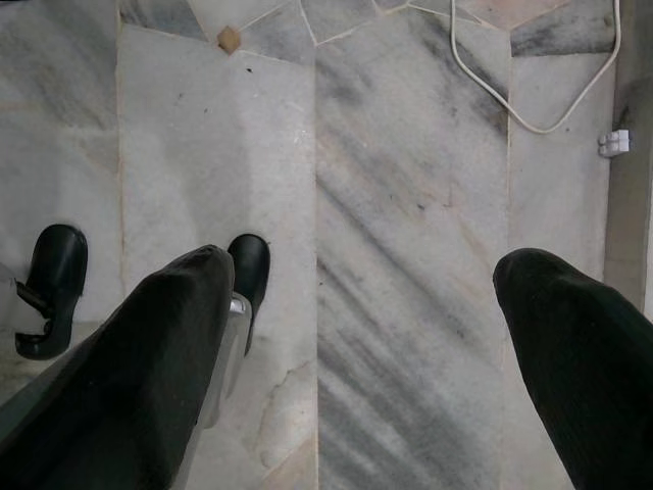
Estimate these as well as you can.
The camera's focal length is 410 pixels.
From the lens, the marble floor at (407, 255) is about 0.67 m away.
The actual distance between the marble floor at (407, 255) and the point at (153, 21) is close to 0.52 m.
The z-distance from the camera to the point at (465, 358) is 0.69 m.
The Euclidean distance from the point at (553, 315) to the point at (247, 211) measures 0.58 m.
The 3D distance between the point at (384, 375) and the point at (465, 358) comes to 0.14 m.
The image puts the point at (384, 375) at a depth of 0.67 m.
